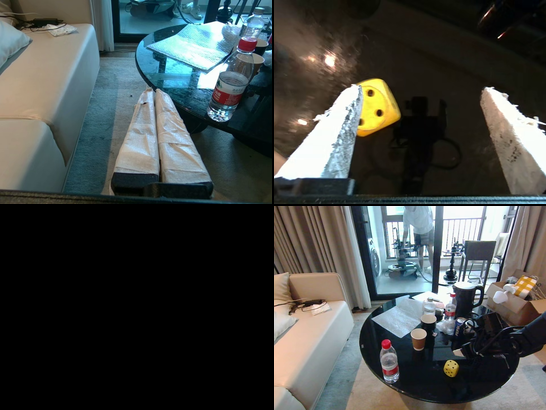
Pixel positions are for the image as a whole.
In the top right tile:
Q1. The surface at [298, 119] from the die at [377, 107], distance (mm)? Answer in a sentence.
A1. The straight-line distance between the surface at [298, 119] and the die at [377, 107] is 121 millimeters.

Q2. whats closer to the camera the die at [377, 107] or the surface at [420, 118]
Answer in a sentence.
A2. In the depth comparison of the die at [377, 107] and the surface at [420, 118], the closer one is the die at [377, 107].

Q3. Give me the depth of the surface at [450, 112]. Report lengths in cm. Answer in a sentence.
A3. The surface at [450, 112] is at a depth of 23.2 centimeters.

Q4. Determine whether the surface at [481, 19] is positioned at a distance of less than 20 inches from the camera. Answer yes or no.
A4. yes

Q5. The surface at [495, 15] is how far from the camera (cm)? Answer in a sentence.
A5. From the viewpoint of this photo, the surface at [495, 15] is 23.7 centimeters away.

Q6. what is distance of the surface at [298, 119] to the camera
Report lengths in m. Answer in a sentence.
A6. From where the picture was taken, the surface at [298, 119] is about 0.235 meters away.

